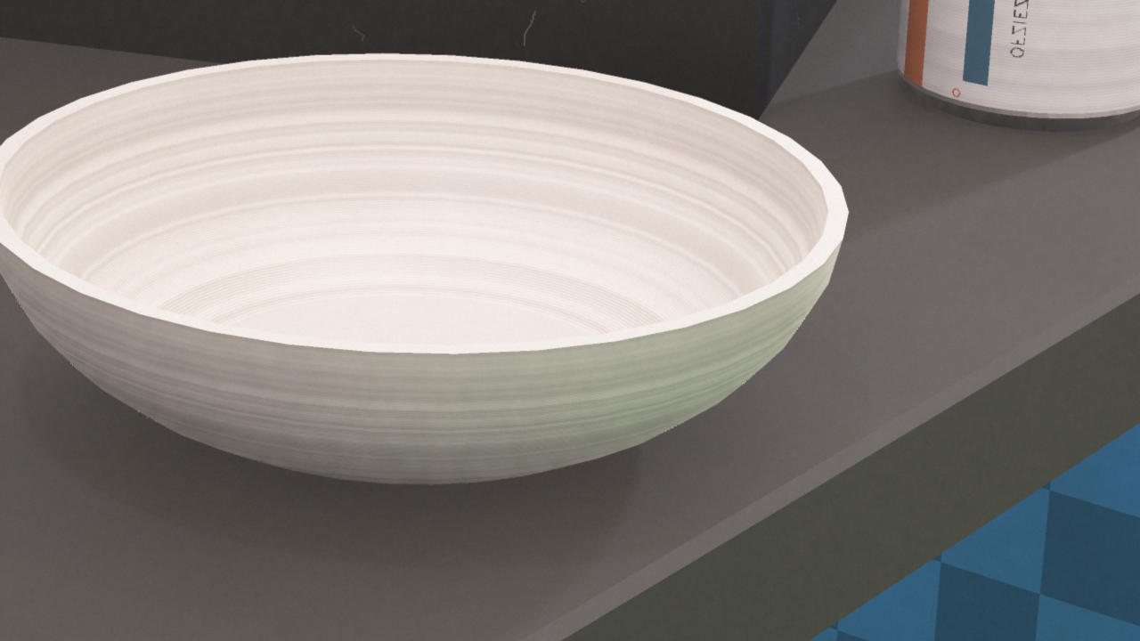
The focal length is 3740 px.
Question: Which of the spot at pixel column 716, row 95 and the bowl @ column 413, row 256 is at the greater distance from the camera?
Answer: the spot at pixel column 716, row 95

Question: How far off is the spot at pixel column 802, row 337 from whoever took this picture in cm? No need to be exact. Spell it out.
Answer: sixty-one centimetres

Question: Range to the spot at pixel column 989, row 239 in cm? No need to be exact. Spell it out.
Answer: sixty-six centimetres

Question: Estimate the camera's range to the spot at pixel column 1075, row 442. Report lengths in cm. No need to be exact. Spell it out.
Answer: sixty-three centimetres

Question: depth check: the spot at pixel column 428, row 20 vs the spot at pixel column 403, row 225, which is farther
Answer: the spot at pixel column 428, row 20

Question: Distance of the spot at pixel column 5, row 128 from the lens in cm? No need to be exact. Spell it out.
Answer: sixty-nine centimetres

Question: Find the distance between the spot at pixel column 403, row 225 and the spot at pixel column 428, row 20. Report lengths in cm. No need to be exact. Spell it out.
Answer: eleven centimetres

